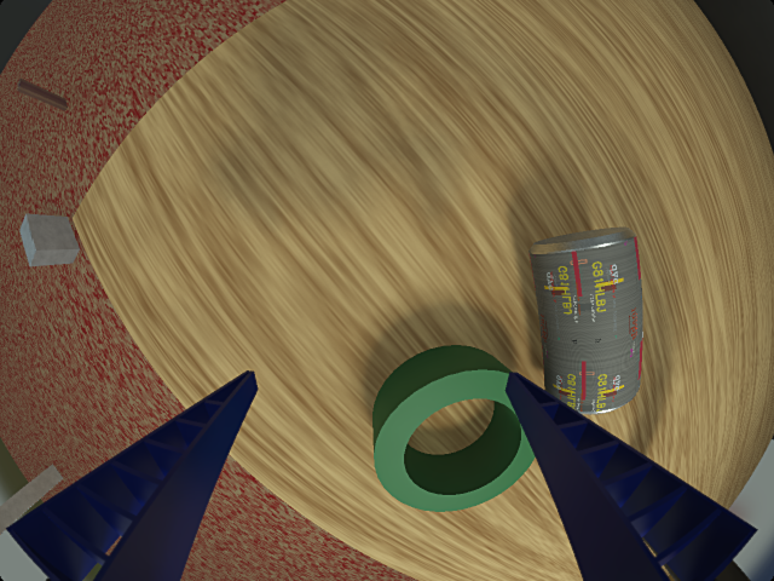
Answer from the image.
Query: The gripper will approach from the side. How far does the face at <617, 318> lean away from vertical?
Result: 75 deg
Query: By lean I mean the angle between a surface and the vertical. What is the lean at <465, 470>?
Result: 0 deg
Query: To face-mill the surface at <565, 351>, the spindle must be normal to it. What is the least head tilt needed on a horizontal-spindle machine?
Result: 21 deg
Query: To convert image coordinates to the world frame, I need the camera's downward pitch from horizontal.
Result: 83 deg
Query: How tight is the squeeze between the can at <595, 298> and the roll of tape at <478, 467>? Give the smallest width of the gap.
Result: 13 millimeters
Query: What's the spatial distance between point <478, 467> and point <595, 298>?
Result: 141 millimeters
